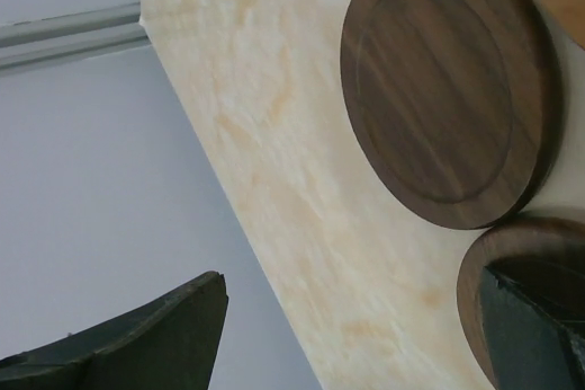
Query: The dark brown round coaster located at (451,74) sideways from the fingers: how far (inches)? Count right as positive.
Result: 1.1
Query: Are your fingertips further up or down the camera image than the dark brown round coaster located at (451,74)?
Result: down
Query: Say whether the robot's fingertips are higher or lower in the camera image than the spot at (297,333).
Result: higher
